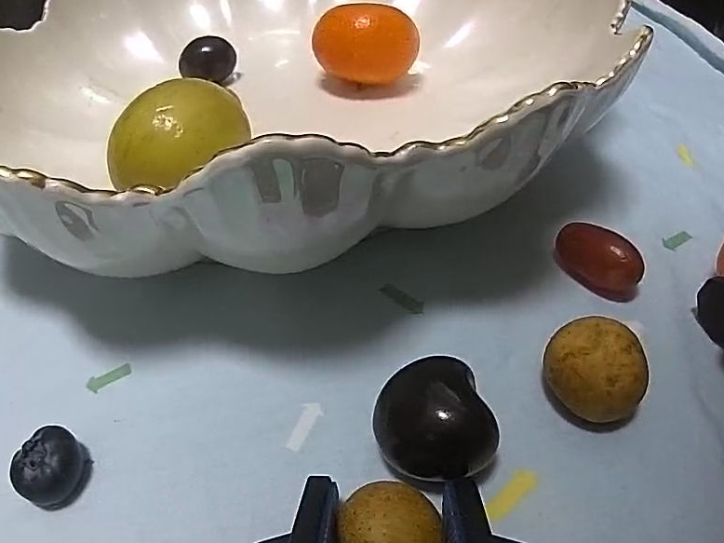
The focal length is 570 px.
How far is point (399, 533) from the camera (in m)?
0.108
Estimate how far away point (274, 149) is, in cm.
9.6
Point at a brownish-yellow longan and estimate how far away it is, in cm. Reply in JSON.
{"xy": [595, 371], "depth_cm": 12.8}
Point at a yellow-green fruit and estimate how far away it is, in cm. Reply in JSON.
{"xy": [179, 133], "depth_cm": 15.1}
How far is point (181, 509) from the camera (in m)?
0.129
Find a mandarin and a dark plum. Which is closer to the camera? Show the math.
Mandarin: pixel (367, 43), depth: about 20.9 cm
Dark plum: pixel (436, 431), depth: about 12.0 cm
Compare the depths: 12.0 < 20.9
Closer: dark plum
